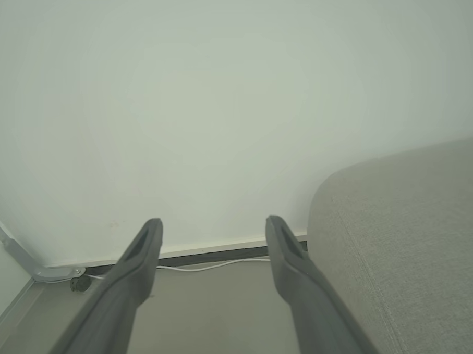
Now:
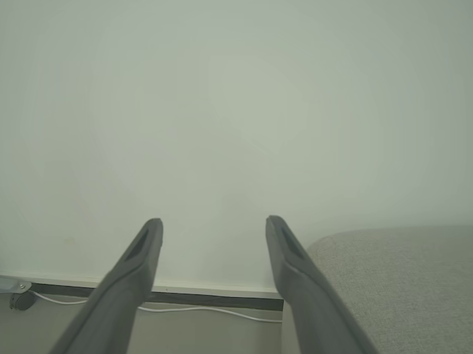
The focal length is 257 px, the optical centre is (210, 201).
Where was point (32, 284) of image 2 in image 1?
[86, 268]
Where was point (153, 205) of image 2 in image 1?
[180, 179]
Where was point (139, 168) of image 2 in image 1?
[164, 147]
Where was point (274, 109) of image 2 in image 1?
[274, 72]
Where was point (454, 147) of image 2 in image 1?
[436, 77]
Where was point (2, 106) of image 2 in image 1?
[37, 115]
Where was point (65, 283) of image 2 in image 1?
[114, 262]
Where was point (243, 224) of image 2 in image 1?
[261, 180]
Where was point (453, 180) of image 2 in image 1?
[439, 107]
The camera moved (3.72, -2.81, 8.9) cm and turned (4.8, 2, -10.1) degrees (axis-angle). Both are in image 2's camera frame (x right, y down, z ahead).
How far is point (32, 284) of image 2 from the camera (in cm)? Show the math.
Same point in image 1: (86, 268)
Lens distortion: small
With the camera's turn undone = (86, 268) rotated by (-4.8, -2, 10.1) degrees = (60, 268)
Disparity in x = 60 − 32 = 28 px
Pixels from centre = 60 − 210 = -150 px
Depth = (focal length × move right − pixels from centre × move ahead) / disparity = (257 × 3.72 − (-150) × 8.9) / 28 = (956.04 − (-1335)) / 28 = 2291.04 / 28 = 81.8 cm
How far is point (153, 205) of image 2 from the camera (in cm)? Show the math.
Same point in image 1: (180, 179)
Lens distortion: small
With the camera's turn undone = (180, 179) rotated by (-4.8, -2, 10.1) degrees = (174, 195)
Disparity in x = 174 − 153 = 21 px
Pixels from centre = 174 − 210 = -36 px
Depth = (focal length × move right − pixels from centre × move ahead) / disparity = (257 × 3.72 − (-36) × 8.9) / 21 = (956.04 − (-320.4)) / 21 = 1276.44 / 21 = 60.8 cm
